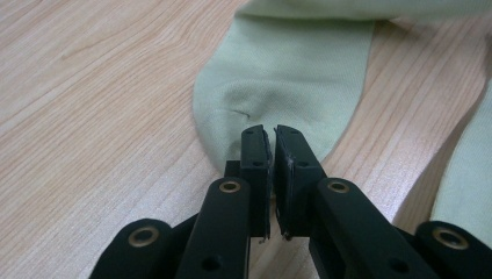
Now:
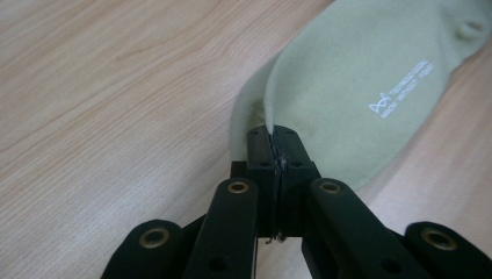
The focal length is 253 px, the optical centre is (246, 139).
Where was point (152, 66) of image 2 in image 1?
[102, 61]
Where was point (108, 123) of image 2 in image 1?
[50, 130]
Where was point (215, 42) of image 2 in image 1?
[172, 26]
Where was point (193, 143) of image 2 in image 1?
[150, 139]
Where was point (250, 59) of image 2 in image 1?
[213, 38]
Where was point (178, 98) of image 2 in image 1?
[131, 91]
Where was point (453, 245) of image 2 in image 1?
on the gripper
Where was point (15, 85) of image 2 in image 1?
out of view
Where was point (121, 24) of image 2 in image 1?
[67, 22]
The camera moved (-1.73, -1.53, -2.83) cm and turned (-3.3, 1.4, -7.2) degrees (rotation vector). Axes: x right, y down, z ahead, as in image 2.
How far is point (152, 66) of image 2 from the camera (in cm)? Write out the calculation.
Same point in image 1: (102, 61)
Lens distortion: small
Corrected for the turn = (102, 61) rotated by (3.3, -1.4, 7.2) degrees = (103, 25)
Parallax in x = 103 - 152 = -49 px
Pixels from centre = 103 - 246 = -143 px
Depth = (focal length · move right - pixels from centre · move ahead) / parallax = (253 · (-1.73) - (-143) · (-2.83)) / (-49) = (-437.69 - 404.69) / (-49) = -842.38 / (-49) = 17.2 cm
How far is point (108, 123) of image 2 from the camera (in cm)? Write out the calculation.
Same point in image 1: (50, 130)
Lens distortion: small
Corrected for the turn = (50, 130) rotated by (3.3, -1.4, 7.2) degrees = (42, 89)
Parallax in x = 42 - 108 = -66 px
Pixels from centre = 42 - 246 = -204 px
Depth = (focal length · move right - pixels from centre · move ahead) / parallax = (253 · (-1.73) - (-204) · (-2.83)) / (-66) = (-437.69 - 577.32) / (-66) = -1015.01 / (-66) = 15.4 cm
